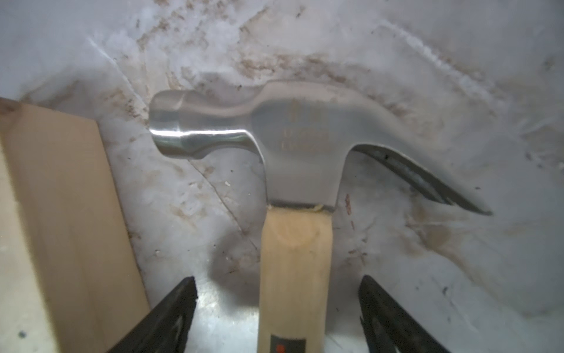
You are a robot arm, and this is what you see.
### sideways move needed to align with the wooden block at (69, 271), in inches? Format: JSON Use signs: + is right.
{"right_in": -3.3}

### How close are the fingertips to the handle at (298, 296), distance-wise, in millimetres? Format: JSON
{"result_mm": 25}

